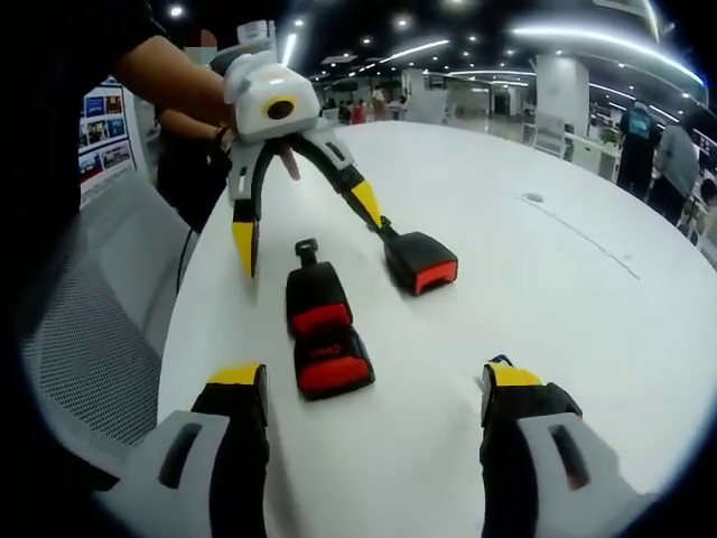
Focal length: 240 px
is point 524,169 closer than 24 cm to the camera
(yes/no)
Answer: no
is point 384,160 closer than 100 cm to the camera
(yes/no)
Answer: yes
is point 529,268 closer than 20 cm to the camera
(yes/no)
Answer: no
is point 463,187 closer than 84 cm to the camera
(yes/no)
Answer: yes
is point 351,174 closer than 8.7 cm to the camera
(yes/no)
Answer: no
